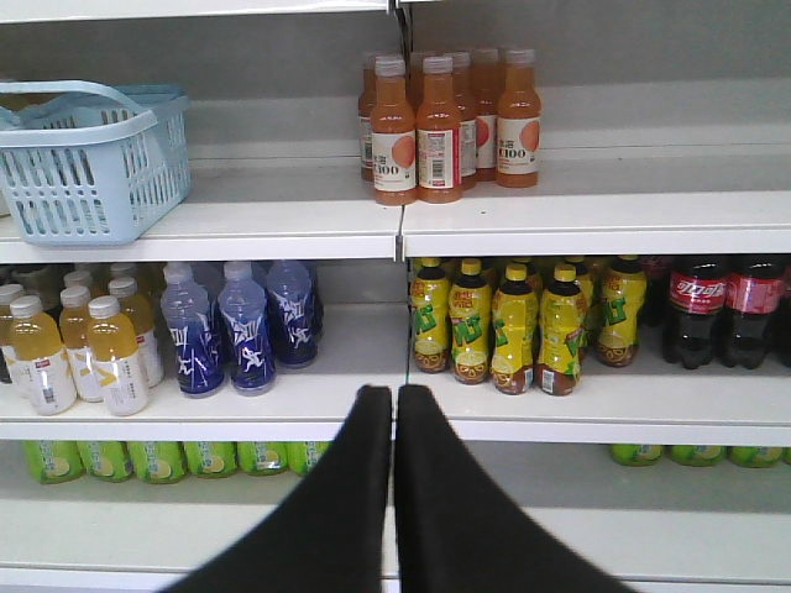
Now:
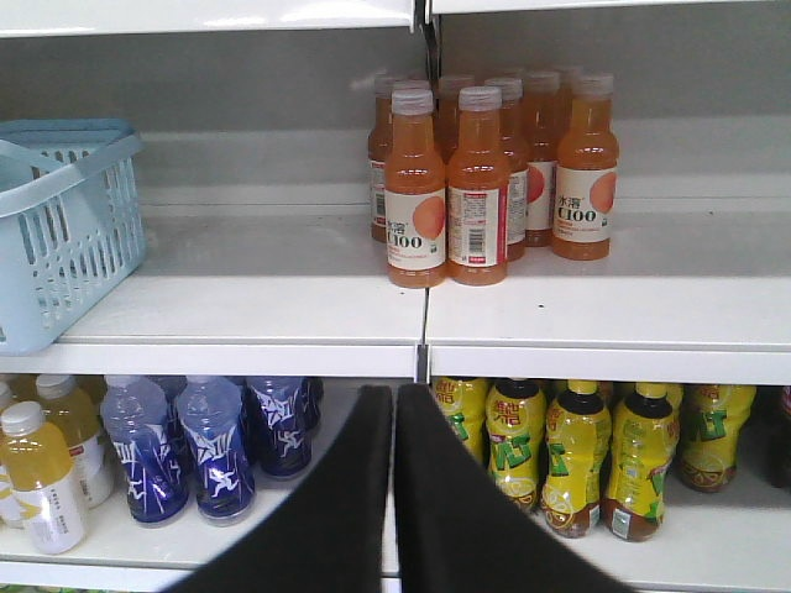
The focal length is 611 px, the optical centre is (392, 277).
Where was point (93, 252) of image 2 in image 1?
[160, 178]
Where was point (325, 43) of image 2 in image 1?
[324, 30]
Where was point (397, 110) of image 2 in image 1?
[379, 73]
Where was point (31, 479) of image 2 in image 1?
[109, 353]
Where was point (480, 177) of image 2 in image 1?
[439, 121]
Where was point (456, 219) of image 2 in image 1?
[423, 153]
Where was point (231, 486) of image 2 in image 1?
[259, 363]
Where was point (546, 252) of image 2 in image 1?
[492, 185]
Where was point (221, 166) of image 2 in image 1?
[243, 127]
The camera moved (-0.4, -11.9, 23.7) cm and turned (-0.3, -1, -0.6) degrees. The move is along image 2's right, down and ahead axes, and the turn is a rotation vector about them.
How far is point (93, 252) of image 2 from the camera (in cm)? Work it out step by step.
In image 1: (160, 178)
Lens distortion: small
With the camera's turn undone = (160, 178) rotated by (0.3, 1, 0.6) degrees = (173, 173)
Shift in x = 173 − 93 = 80 px
Pixels from centre = 173 − 392 = -219 px
Depth = (focal length × move right − pixels from centre × move ahead) / shift = (611 × (-0.4) − (-219) × 23.7) / 80 = (-244.4 − (-5190.3)) / 80 = 4945.9 / 80 = 61.8 cm
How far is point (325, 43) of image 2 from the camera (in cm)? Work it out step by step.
In image 1: (324, 30)
Lens distortion: small
With the camera's turn undone = (324, 30) rotated by (0.3, 1, 0.6) degrees = (337, 26)
Shift in y = 26 − 43 = -17 px
Pixels from centre = 26 − 277 = -251 px
Depth = (focal length × move down − pixels from centre × move ahead) / shift = (611 × (-11.9) − (-251) × 23.7) / (-17) = (-7270.9 − (-5948.7)) / (-17) = -1322.2 / (-17) = 77.8 cm
